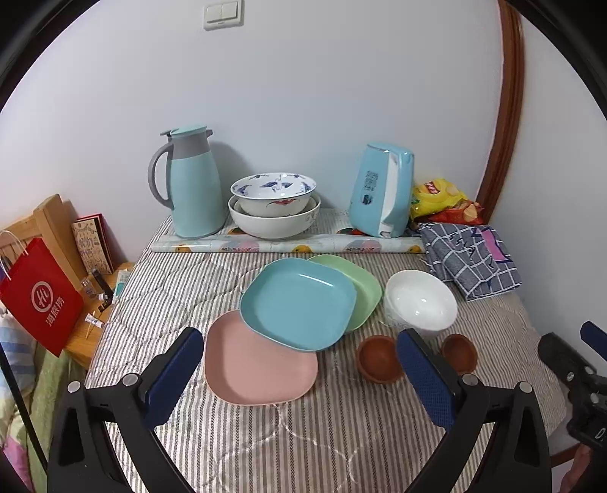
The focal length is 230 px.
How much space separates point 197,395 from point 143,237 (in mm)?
582

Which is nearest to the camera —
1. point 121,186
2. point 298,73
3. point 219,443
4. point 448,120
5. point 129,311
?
point 219,443

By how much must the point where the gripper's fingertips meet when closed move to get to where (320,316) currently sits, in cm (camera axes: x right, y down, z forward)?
(2.9, 3.5, 17.8)

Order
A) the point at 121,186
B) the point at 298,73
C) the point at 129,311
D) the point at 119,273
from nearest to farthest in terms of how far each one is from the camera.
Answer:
the point at 129,311, the point at 298,73, the point at 121,186, the point at 119,273

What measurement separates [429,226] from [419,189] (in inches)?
6.40

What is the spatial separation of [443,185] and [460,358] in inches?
17.59

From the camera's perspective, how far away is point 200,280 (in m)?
0.40

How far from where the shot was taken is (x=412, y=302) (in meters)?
0.36

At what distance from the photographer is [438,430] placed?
0.21 m

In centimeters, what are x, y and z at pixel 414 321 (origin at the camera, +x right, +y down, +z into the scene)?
(18.7, 9.4, 34.2)

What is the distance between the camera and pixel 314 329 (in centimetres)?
29.5

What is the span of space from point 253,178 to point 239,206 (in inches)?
3.57

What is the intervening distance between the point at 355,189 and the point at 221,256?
326mm

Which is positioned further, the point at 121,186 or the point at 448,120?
the point at 121,186

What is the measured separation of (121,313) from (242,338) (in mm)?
242

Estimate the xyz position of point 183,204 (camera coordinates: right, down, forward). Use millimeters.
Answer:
(-241, -125, 431)

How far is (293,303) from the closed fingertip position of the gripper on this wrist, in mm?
198

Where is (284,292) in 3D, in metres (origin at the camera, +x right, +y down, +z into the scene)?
(-0.022, 0.041, 0.339)

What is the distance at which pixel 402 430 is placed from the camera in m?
0.22

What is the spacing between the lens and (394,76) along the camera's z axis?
389 millimetres

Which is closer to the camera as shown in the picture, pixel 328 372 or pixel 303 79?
pixel 328 372

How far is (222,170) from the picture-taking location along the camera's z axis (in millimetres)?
526

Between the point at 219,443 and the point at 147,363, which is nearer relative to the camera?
the point at 219,443

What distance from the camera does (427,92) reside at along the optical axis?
16.05 inches

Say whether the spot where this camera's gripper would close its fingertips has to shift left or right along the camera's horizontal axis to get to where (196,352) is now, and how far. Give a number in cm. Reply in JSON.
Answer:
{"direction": "left", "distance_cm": 4.8}

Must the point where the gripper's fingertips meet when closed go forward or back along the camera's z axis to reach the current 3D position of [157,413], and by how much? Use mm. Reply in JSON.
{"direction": "back", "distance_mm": 71}

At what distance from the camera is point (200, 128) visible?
0.37 m
